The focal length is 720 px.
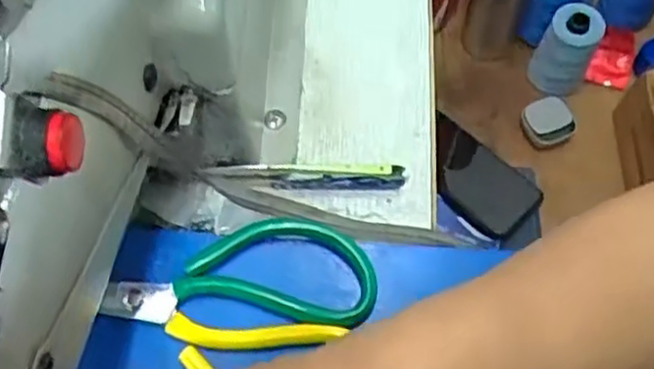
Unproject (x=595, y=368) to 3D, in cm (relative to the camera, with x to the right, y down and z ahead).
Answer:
(9.9, 6.8, 26.8)

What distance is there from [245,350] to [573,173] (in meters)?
0.593

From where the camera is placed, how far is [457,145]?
99.0cm

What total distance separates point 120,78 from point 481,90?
641mm

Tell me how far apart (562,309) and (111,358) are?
230 mm

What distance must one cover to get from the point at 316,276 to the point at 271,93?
0.426ft

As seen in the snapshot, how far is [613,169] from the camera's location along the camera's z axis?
0.876 metres

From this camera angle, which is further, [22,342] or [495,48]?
[495,48]

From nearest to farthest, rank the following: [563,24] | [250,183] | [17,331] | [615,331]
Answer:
[17,331] < [615,331] < [250,183] < [563,24]

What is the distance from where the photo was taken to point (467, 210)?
861mm

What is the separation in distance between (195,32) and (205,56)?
1.5 cm

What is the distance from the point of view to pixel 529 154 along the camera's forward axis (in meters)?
0.854

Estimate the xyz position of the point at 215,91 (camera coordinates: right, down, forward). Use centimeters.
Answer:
(-5.3, -4.4, 34.0)

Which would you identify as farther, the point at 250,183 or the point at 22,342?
the point at 250,183

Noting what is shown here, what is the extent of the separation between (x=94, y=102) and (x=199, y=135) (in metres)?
0.111

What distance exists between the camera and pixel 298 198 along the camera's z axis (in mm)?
433

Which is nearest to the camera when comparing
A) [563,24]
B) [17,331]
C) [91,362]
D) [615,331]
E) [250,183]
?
[17,331]

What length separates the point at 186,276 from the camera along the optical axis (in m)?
0.374

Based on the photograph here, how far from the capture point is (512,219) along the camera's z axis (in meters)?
0.854

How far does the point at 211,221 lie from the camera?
42.3 cm

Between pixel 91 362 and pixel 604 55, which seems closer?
pixel 91 362

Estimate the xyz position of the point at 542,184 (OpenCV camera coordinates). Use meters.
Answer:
(0.248, -0.001, 0.829)

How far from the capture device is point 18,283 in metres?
0.239
